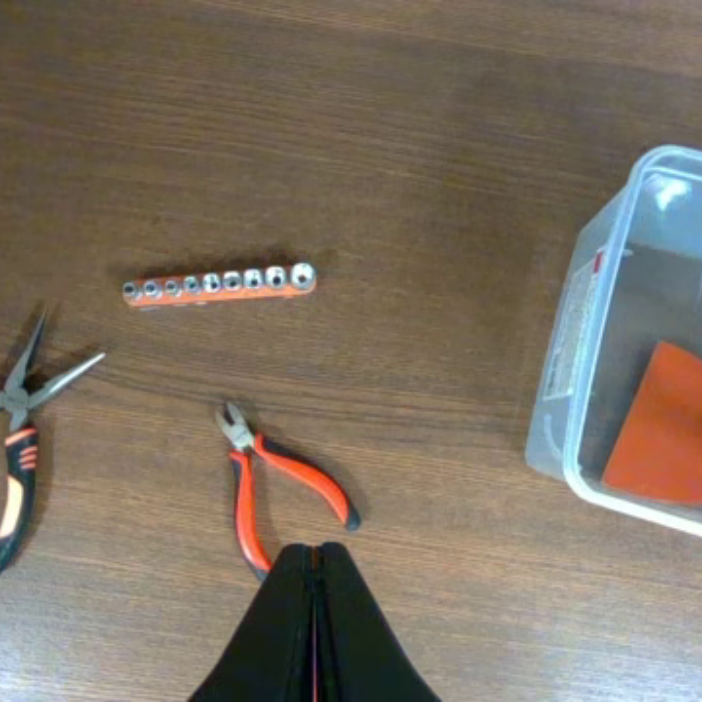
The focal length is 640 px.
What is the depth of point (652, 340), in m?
0.41
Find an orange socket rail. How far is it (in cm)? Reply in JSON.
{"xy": [275, 281], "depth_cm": 40.2}
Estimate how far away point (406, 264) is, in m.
0.41
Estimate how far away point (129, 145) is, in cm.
42.4
